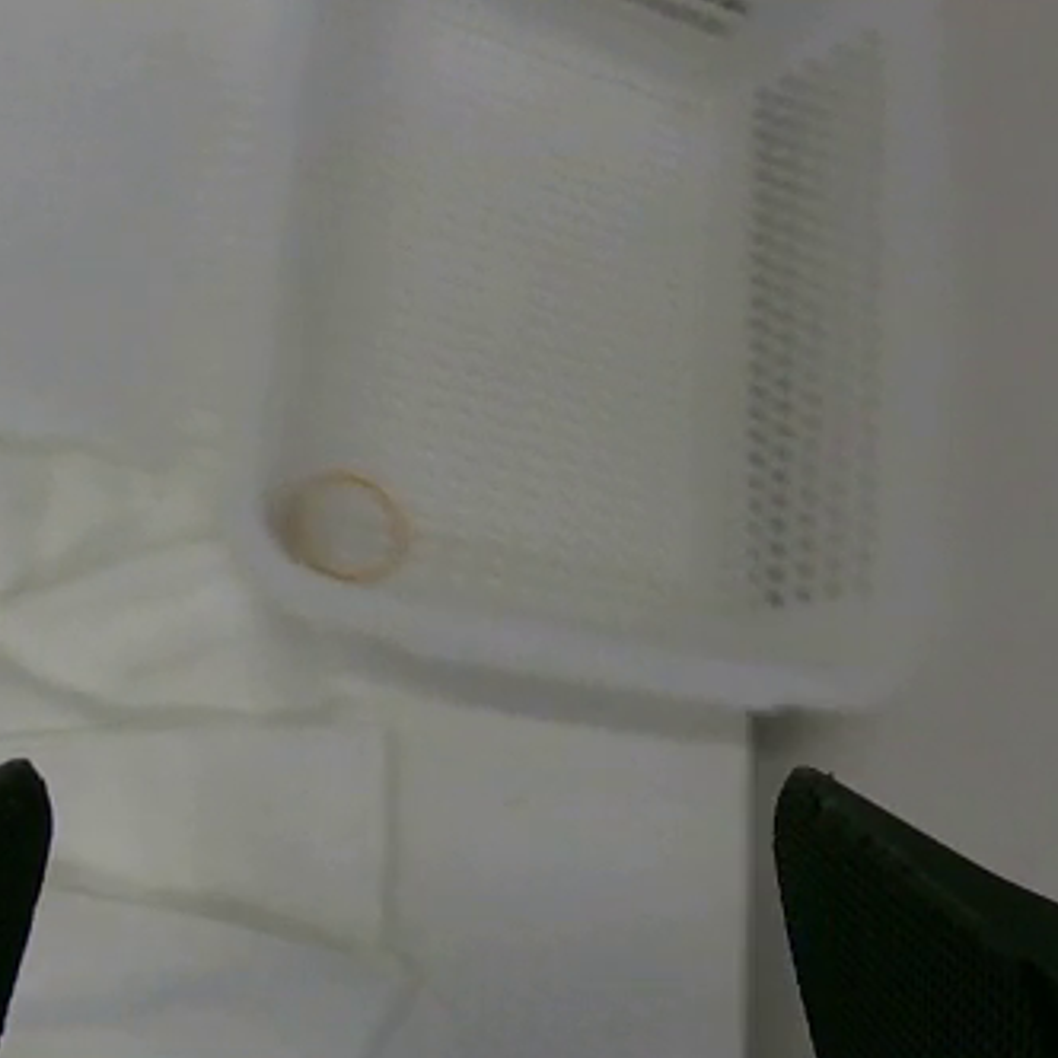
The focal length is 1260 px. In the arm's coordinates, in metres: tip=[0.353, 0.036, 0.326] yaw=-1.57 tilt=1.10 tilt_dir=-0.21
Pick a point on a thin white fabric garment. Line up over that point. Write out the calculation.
Thin white fabric garment: pixel (218, 1030)
Where the gripper would land: (118, 842)
Offset right in the image ≈ 0.038 m
Offset up in the image ≈ -0.062 m
Image right, in the arm's axes = (cos(yaw), sin(yaw)) = (cos(-1.57), sin(-1.57)) = (0.001, -1.000)
Image up, in the arm's axes = (-sin(yaw), cos(yaw)) = (1.000, 0.001)
Move = offset right * image right + offset up * image up = 0.038 * (0.001, -1.000) + (-0.062) * (1.000, 0.001) = (-0.062, -0.038) m
Goal = tip + move = (0.353, 0.036) + (-0.062, -0.038) = (0.291, -0.002) m
Length of the move = sqrt((-0.062)^2 + (-0.038)^2) = 0.073 m
Lined up before the move (within 0.02 m)? 0.073 >= 0.02, so no
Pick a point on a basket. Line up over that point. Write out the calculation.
Basket: pixel (607, 288)
Where the gripper would land: (118, 842)
Offset right in the image ≈ 0.202 m
Offset up in the image ≈ 0.246 m
Image right, in the arm's axes = (cos(yaw), sin(yaw)) = (cos(-1.57), sin(-1.57)) = (0.001, -1.000)
Image up, in the arm's axes = (-sin(yaw), cos(yaw)) = (1.000, 0.001)
Move = offset right * image right + offset up * image up = 0.202 * (0.001, -1.000) + 0.246 * (1.000, 0.001) = (0.246, -0.202) m
Goal = tip + move = (0.353, 0.036) + (0.246, -0.202) = (0.599, -0.166) m
Length of the move = sqrt(0.246^2 + (-0.202)^2) = 0.318 m
Lined up before the move (within 0.02 m)? 0.318 >= 0.02, so no
